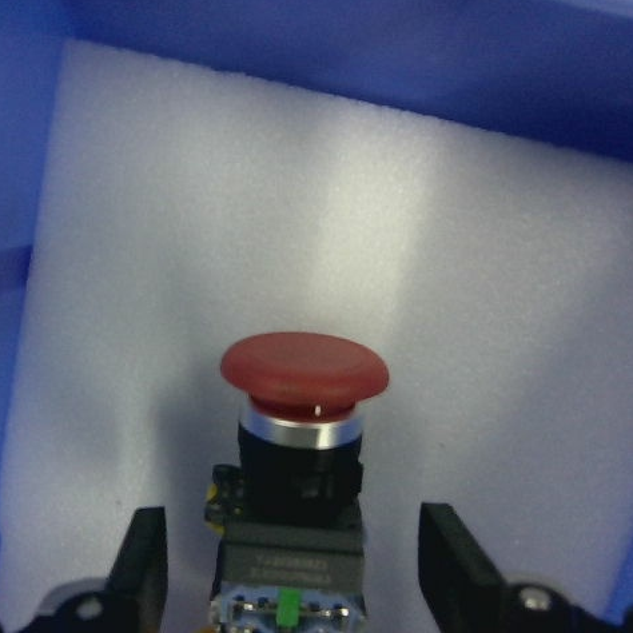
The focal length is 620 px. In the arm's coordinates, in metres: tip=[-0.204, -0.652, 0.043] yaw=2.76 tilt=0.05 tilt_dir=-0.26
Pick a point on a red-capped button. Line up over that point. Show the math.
Red-capped button: at (301, 375)
Spot straight below the gripper: (291, 536)
Error right in the picture ~ 0.003 m
Error up in the picture ~ 0.047 m
Picture right, in the arm's axes = (cos(yaw), sin(yaw)) = (cos(2.76), sin(2.76)) = (-0.928, 0.372)
Picture up, in the arm's axes = (-sin(yaw), cos(yaw)) = (-0.372, -0.928)
Move = error right * picture right + error up * picture up = 0.003 * (-0.928, 0.372) + 0.047 * (-0.372, -0.928) = (-0.020, -0.043) m
New position = tip + move = (-0.204, -0.652) + (-0.020, -0.043) = (-0.224, -0.695) m
Length of the move = sqrt((-0.020)**2 + (-0.043)**2) = 0.047 m
Lined up already (within 0.02 m)? 0.047 >= 0.02, so no
